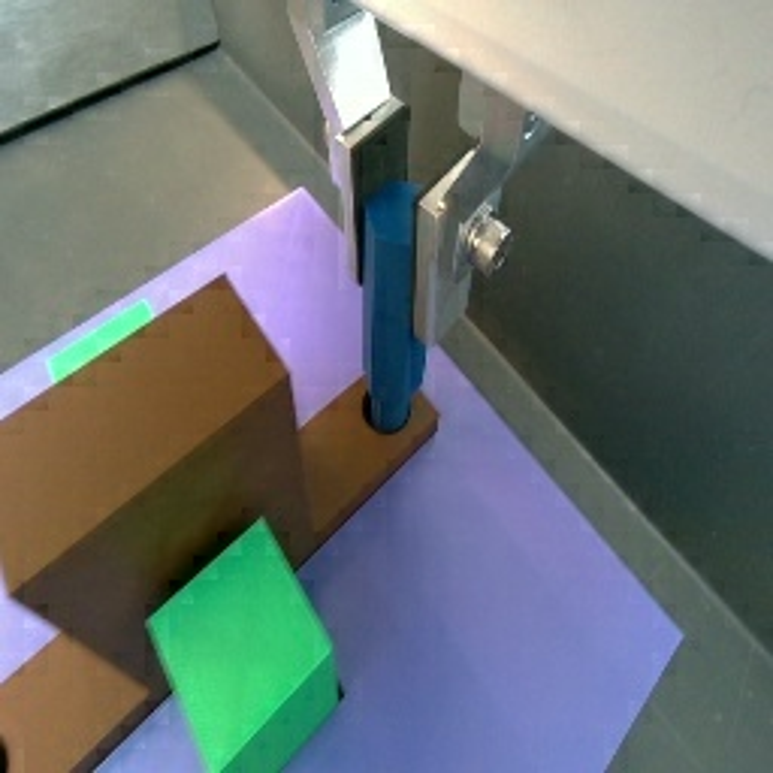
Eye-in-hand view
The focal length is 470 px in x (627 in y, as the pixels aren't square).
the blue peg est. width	0.6 inches
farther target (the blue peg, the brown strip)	the brown strip
